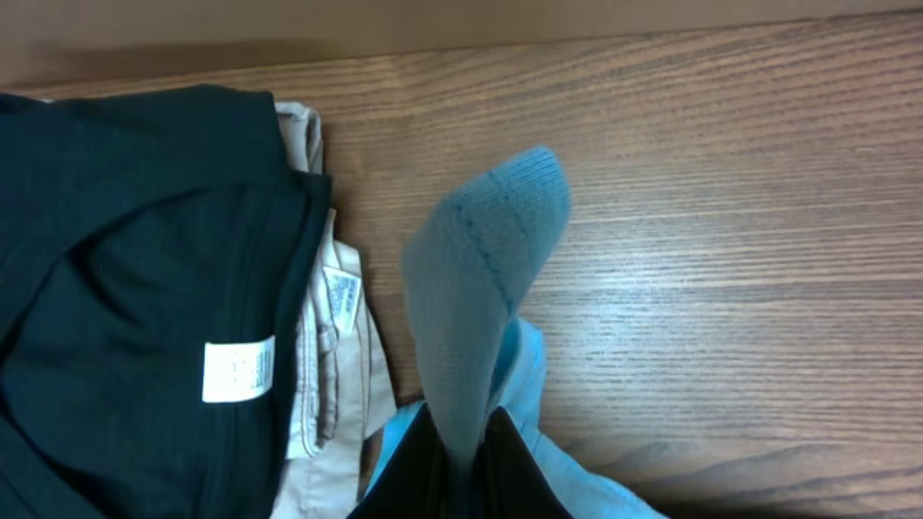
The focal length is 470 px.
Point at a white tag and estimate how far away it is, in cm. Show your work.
Location: (238, 362)
Edges: (238, 343), (238, 401)
Apparent span = 401 - 343 = 58 px
Physical span: about 2.7 cm
Depth = focal length * physical span / apparent span = 470 * 2.7 / 58 = 21.9 cm
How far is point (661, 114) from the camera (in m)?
0.294
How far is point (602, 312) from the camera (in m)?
0.288
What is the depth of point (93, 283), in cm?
21.4
